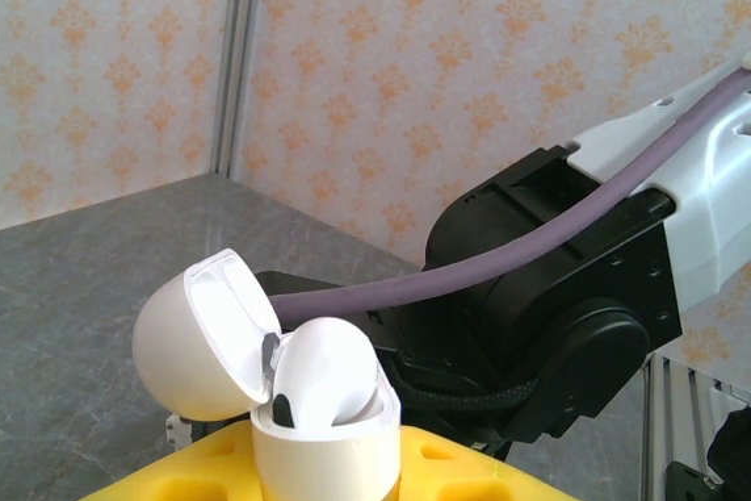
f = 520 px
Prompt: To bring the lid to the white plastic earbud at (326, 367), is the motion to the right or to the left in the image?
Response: right

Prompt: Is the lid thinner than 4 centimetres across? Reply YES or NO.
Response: YES

